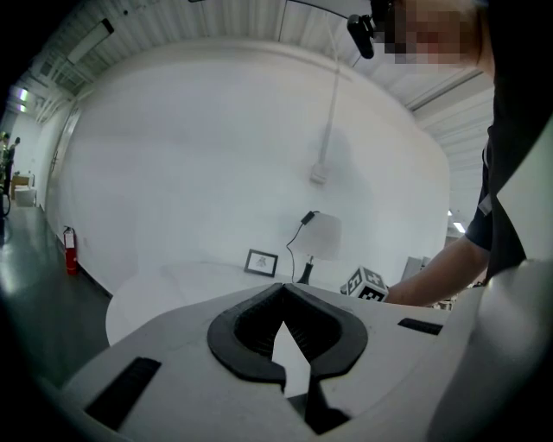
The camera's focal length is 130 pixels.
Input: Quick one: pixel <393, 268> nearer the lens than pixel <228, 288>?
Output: nope
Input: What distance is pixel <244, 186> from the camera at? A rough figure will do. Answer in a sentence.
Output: Seen from the camera, pixel <244, 186> lies at a depth of 64 centimetres.
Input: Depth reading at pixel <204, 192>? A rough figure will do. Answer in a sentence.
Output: The camera depth at pixel <204, 192> is 61 centimetres.
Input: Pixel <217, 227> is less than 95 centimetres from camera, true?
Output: yep
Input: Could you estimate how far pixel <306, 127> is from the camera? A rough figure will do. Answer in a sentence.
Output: Seen from the camera, pixel <306, 127> lies at a depth of 67 centimetres.
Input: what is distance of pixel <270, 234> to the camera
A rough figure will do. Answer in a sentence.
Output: The camera depth at pixel <270, 234> is 66 centimetres.
